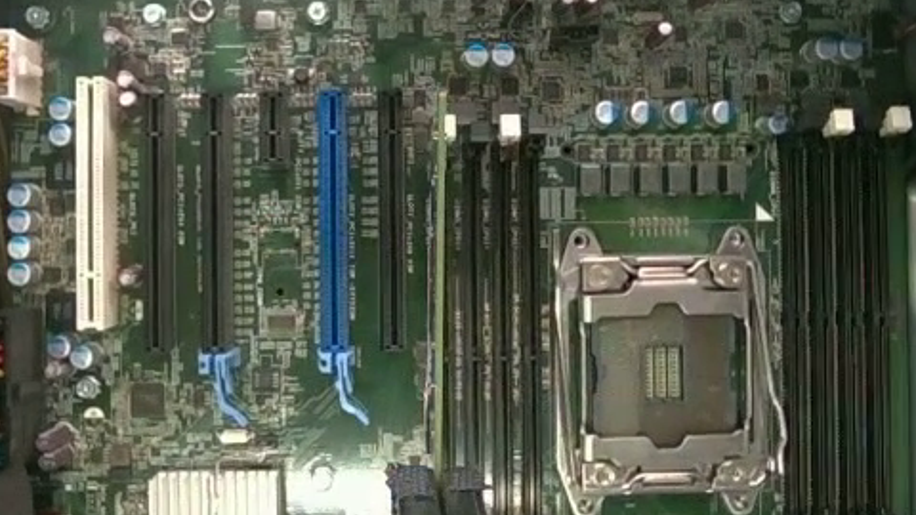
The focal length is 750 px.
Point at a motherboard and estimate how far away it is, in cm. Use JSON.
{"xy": [491, 222], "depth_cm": 26.6}
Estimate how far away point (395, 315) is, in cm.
26.5
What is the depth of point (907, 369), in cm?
27.1
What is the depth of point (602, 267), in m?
0.264
